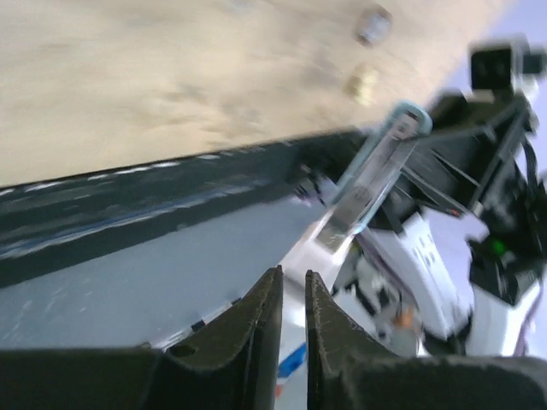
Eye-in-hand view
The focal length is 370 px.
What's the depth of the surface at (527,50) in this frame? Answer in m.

Estimated at 0.288 metres.

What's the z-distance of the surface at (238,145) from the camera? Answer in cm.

Maybe 38.3 centimetres.

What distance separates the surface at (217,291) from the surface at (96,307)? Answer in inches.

The distance is about 12.3 inches.

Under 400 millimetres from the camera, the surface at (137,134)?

Yep.

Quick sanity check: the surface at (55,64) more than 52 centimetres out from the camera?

Nope.

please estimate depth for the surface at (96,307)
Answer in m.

The depth is 0.471 metres.

